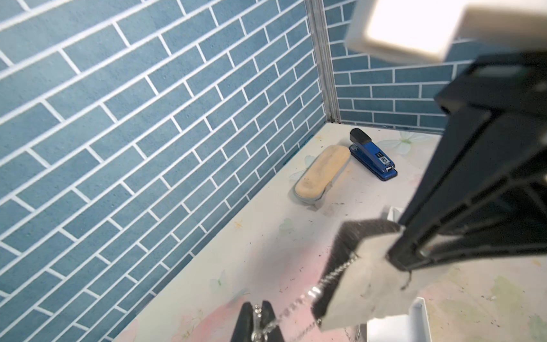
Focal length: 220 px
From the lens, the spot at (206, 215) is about 57.2 cm away.
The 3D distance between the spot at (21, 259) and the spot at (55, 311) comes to 12.4 cm.
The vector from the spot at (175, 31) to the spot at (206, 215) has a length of 40.0 cm.
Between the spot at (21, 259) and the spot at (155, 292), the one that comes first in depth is the spot at (21, 259).
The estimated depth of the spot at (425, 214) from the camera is 10.5 cm.
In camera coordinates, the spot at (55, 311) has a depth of 37.5 cm.
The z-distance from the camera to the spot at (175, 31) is 43.0 cm.
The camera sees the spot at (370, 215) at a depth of 46.5 cm.
